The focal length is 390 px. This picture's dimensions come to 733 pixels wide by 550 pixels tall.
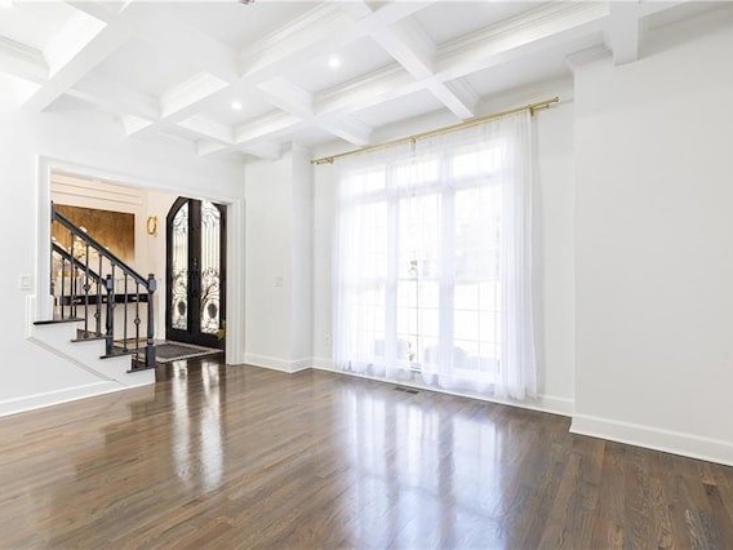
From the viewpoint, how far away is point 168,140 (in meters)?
4.83

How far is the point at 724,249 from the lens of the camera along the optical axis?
260cm

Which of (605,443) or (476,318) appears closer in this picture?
(605,443)

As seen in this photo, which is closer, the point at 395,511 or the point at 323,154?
the point at 395,511

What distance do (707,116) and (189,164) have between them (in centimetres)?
524

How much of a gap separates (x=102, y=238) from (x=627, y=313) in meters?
8.19

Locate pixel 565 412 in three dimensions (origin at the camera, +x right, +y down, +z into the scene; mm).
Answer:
(1785, 1230, 3469)

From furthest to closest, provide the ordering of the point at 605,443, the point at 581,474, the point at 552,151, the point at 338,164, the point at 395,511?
the point at 338,164
the point at 552,151
the point at 605,443
the point at 581,474
the point at 395,511

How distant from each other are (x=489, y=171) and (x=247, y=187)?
11.5 ft

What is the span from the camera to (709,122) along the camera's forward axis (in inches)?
105

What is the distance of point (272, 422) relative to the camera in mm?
3304

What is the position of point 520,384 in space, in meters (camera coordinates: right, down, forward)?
(1.44, 1.02, 3.61)

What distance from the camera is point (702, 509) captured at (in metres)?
2.07

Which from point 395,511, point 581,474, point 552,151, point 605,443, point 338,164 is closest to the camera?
point 395,511

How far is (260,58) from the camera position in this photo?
9.97ft

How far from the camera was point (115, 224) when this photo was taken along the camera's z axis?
7.42 m

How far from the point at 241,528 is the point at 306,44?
3.01 m

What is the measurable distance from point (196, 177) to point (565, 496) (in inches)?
203

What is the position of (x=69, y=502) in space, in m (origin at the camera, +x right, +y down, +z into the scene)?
(-1.62, 1.24, 2.10)

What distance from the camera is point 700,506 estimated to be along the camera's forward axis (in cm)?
210

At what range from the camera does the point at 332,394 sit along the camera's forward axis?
412 cm

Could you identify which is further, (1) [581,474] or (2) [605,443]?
(2) [605,443]

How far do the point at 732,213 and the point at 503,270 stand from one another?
1.62 m
